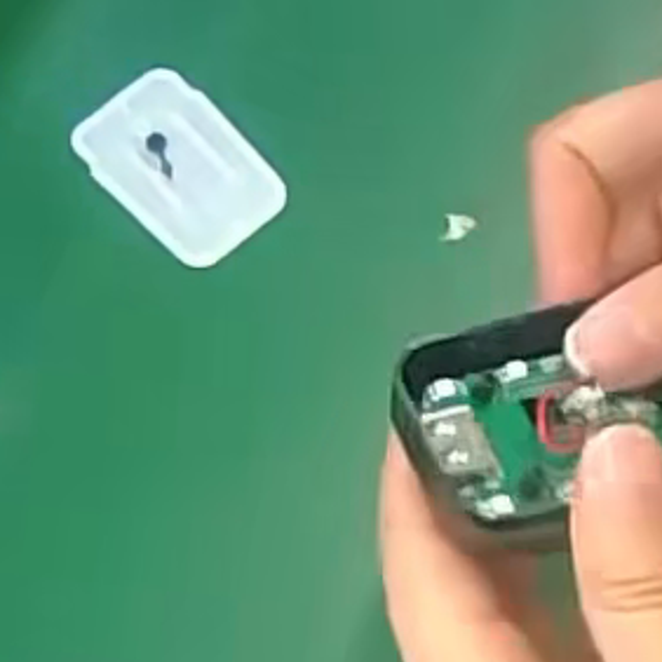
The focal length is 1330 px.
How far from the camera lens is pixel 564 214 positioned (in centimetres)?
27.4

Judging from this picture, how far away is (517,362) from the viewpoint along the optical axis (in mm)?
256

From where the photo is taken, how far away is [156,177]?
1.406ft

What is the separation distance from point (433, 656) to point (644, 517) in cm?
4.3

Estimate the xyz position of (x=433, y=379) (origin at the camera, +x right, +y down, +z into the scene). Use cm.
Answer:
(1.9, 0.9, 25.1)

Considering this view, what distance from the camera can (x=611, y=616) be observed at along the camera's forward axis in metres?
0.222

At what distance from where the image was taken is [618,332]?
254mm

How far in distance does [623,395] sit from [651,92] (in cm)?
6.2

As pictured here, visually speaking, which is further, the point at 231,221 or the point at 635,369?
the point at 231,221

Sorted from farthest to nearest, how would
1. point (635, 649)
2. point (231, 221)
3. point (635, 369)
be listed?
point (231, 221)
point (635, 369)
point (635, 649)

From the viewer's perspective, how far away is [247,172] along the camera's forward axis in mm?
429

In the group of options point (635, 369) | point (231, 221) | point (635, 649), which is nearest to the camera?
point (635, 649)

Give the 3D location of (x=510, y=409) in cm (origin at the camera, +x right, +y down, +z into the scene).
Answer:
(3.3, 1.4, 25.0)

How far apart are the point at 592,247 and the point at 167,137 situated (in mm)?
199

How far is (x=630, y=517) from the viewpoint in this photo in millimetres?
223

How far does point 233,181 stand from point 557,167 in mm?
174

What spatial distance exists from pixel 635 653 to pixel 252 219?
0.778ft

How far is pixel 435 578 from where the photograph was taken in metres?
0.239

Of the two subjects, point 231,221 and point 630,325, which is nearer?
point 630,325

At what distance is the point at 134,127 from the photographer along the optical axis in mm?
435

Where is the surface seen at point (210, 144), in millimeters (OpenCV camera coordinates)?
(-40, -61, 433)
